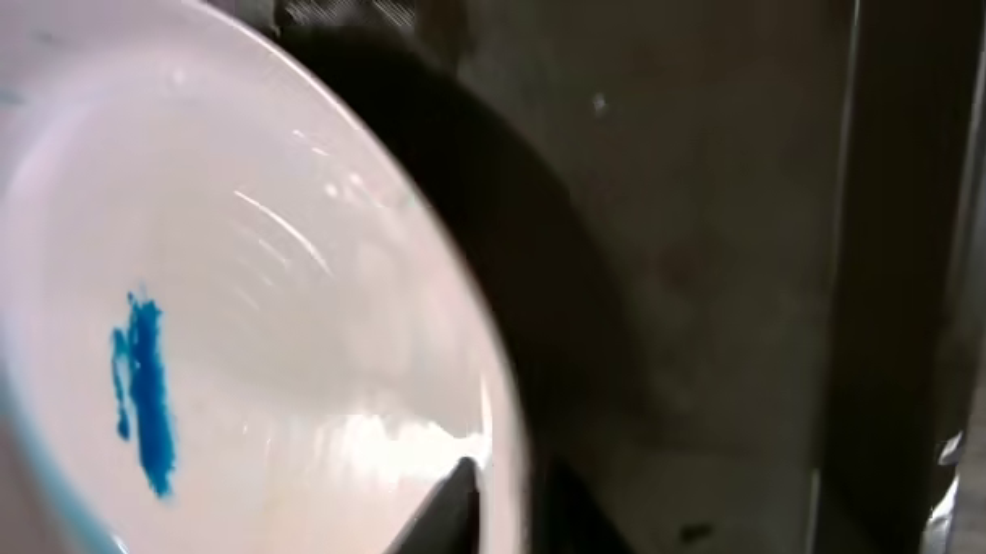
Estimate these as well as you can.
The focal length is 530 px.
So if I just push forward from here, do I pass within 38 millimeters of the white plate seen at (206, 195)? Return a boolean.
False
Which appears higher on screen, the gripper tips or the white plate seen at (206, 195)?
In the photo, the white plate seen at (206, 195) appears higher than the gripper tips.
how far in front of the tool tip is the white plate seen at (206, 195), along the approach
That'd be 0.037 meters.
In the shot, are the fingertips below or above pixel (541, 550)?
The fingertips appear above pixel (541, 550) in the shot.
